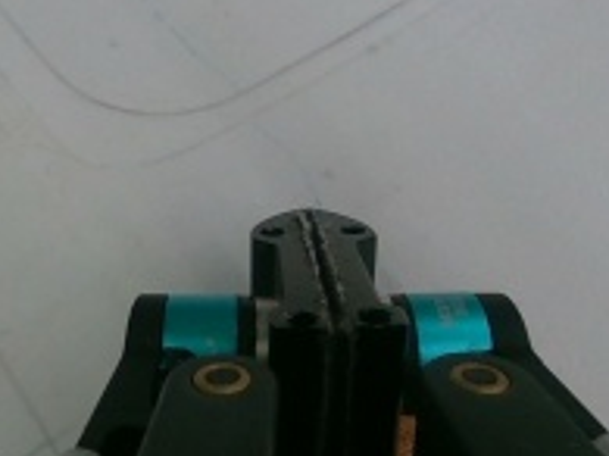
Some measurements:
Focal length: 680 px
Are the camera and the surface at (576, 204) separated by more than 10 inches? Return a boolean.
False
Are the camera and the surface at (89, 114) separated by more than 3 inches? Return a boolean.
True
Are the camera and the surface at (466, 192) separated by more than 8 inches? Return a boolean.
False
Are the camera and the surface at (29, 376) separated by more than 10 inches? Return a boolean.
False
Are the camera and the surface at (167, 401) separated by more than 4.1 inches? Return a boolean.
False
